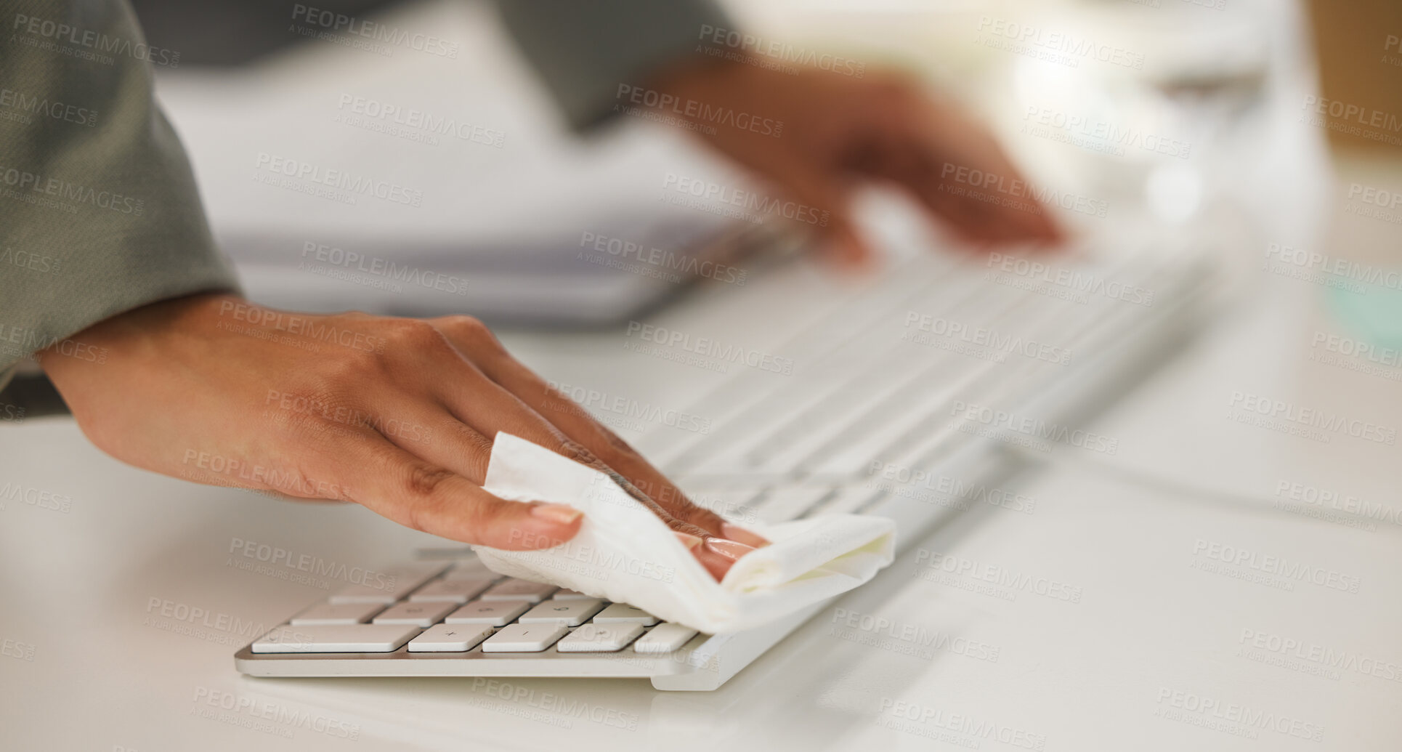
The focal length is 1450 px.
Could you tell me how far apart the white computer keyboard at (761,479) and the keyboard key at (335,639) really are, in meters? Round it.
approx 0.13m
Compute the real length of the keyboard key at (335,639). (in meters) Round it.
It comes to about 0.04m.
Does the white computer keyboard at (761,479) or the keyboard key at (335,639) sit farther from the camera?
Probably the white computer keyboard.
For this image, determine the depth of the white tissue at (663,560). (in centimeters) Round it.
I'd estimate 31cm.
